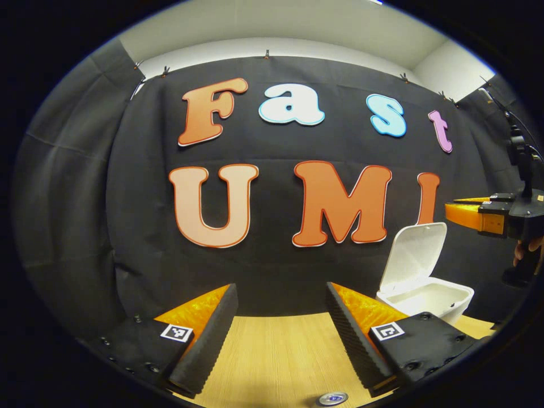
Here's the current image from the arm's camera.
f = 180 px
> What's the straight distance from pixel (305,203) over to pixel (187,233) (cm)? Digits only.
40.9
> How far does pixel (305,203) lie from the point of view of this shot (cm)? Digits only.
54.7
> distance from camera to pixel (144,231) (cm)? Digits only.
53.7
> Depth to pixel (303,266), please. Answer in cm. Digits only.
57.1
